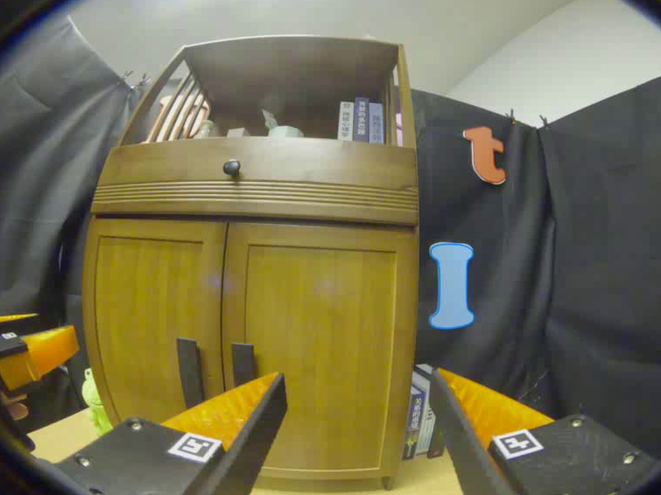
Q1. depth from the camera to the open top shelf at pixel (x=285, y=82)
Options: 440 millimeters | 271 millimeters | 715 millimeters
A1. 715 millimeters

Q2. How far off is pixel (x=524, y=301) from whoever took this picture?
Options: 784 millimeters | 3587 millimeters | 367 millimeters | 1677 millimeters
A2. 784 millimeters

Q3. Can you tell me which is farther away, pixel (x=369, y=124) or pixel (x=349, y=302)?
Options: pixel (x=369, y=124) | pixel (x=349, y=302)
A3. pixel (x=369, y=124)

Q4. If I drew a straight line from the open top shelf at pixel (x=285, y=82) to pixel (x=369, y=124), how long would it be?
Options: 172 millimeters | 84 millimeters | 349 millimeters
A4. 349 millimeters

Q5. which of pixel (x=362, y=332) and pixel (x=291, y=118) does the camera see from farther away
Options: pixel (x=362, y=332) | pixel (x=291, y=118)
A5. pixel (x=291, y=118)

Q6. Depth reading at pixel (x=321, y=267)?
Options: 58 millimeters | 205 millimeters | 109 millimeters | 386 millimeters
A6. 386 millimeters

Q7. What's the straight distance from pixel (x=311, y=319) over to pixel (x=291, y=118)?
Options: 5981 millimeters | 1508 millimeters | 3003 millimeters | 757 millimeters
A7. 757 millimeters

